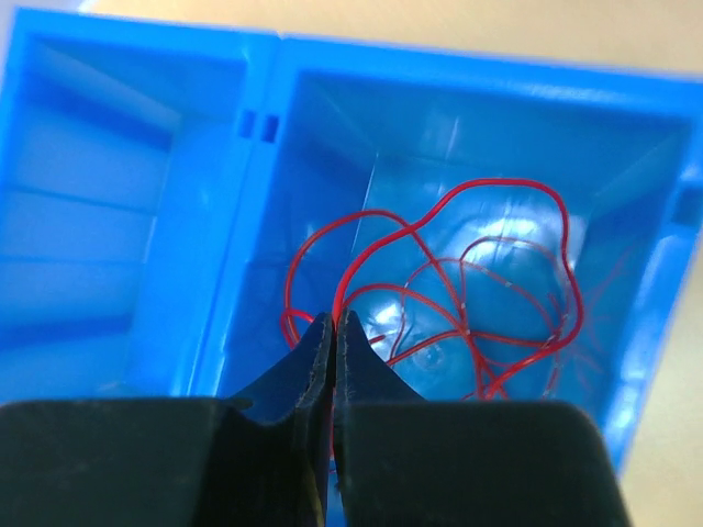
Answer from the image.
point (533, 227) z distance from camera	23.7 centimetres
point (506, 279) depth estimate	24.0 centimetres
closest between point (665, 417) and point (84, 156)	Point (665, 417)
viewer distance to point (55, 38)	20.9 centimetres
